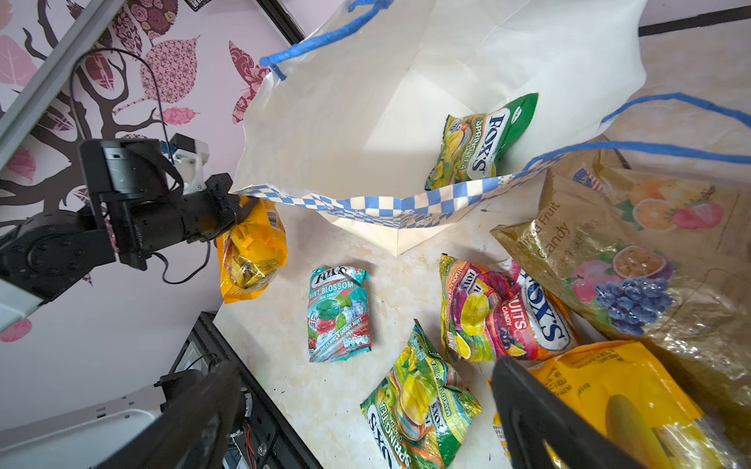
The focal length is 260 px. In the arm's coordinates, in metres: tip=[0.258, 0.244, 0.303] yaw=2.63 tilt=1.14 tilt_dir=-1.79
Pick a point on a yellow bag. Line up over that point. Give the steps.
Yellow bag: at (251, 248)
Spot straight below the gripper: (500, 397)
Offset right in the image ~ -0.280 m
Offset up in the image ~ 0.186 m
Image right, in the arm's axes = (cos(yaw), sin(yaw)) = (cos(2.63), sin(2.63)) = (-0.872, 0.490)
Image up, in the arm's axes = (-sin(yaw), cos(yaw)) = (-0.490, -0.872)
Move = offset right * image right + offset up * image up = -0.280 * (-0.872, 0.490) + 0.186 * (-0.490, -0.872) = (0.153, -0.299) m
Target = tip + move = (0.258, 0.244) + (0.153, -0.299) = (0.411, -0.055) m
Distance to move = sqrt(0.153**2 + (-0.299)**2) = 0.336 m
Lined up already (within 0.02 m)? 0.336 >= 0.02, so no
